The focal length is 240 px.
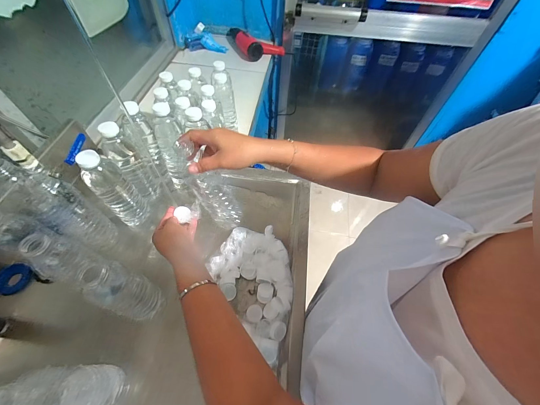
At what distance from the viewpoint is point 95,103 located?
2.266 feet

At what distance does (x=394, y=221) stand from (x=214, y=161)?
0.857 ft

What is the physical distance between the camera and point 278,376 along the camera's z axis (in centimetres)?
39.6

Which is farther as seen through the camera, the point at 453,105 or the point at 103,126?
the point at 453,105

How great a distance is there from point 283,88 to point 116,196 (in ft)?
4.029

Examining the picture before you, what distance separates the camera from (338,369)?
0.211 m

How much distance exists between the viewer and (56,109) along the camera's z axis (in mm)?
575

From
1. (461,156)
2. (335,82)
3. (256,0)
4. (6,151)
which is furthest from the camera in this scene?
(335,82)

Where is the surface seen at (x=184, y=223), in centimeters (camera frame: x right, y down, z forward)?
(-16.1, 4.0, 44.5)

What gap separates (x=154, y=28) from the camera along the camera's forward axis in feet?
3.312

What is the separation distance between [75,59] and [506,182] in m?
0.904

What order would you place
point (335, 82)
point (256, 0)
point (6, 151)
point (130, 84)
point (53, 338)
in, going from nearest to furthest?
1. point (6, 151)
2. point (53, 338)
3. point (130, 84)
4. point (256, 0)
5. point (335, 82)

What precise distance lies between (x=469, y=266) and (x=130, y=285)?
0.407m

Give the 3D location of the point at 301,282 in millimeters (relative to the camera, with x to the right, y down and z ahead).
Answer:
(66, 171, 499)

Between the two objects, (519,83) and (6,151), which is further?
(519,83)

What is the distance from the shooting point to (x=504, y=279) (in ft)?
0.520

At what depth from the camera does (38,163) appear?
0.424 meters

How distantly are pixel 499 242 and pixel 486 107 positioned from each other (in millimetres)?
1605

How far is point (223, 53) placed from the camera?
107.7 centimetres

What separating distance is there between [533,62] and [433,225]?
1.537 meters

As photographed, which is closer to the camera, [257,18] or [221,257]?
[221,257]

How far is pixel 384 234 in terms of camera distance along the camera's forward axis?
0.941 feet

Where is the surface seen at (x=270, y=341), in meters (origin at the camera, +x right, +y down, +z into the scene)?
(0.002, 0.244, 0.411)
